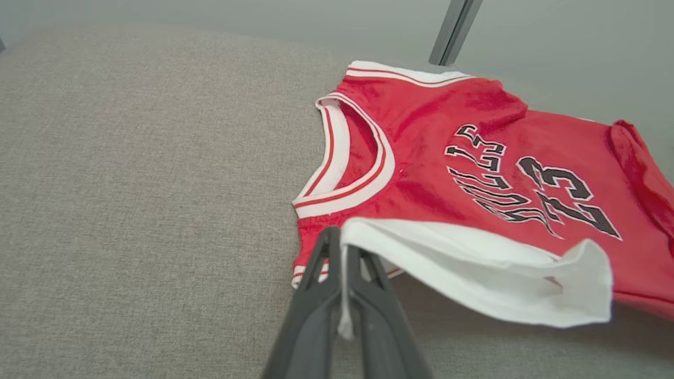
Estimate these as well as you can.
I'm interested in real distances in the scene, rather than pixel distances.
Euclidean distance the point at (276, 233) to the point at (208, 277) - 5.6 centimeters.
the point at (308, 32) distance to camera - 75.9 centimeters.
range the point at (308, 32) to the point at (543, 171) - 59.6 centimeters.
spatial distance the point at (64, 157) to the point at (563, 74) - 98.2 centimeters.
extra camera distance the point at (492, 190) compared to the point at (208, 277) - 7.4 centimeters.
